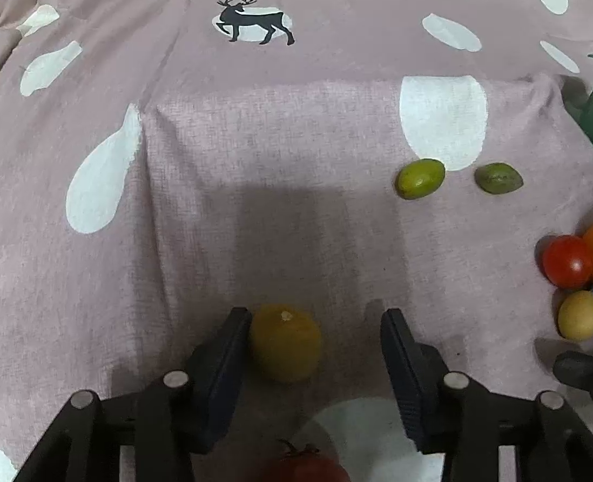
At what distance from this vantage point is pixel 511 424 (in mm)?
59

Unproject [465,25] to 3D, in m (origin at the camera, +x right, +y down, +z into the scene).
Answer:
(0.186, -0.244, 0.278)

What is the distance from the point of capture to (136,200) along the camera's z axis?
119mm

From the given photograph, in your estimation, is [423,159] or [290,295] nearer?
[290,295]

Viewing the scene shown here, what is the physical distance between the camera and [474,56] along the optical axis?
0.801ft

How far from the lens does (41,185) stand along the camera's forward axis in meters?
0.148

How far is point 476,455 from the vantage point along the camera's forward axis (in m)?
0.049

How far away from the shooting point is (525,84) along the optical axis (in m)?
0.177

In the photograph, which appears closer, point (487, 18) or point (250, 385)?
point (250, 385)

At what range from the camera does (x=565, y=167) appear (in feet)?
0.528

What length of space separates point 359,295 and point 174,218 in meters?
0.082

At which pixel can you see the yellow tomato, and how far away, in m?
(284, 343), 0.104 m

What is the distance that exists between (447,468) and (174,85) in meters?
0.201

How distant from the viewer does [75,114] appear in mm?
171

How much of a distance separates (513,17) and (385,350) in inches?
19.88

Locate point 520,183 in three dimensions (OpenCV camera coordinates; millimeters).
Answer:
(132, -34, 161)

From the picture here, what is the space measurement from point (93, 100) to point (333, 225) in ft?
0.586

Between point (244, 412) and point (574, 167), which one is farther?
point (574, 167)
